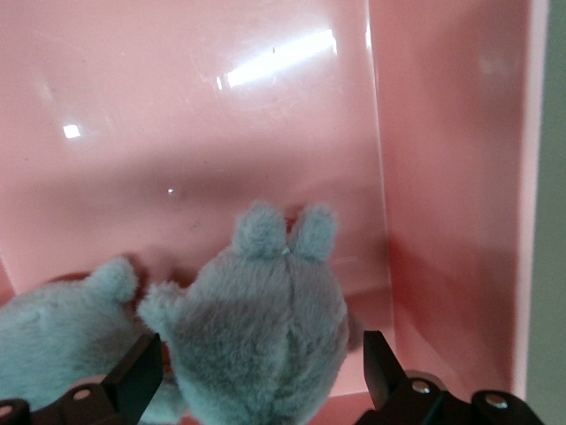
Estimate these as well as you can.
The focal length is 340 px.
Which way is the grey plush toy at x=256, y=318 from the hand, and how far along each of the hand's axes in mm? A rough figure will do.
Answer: Left by 1 mm, then up by 21 mm, then back by 25 mm
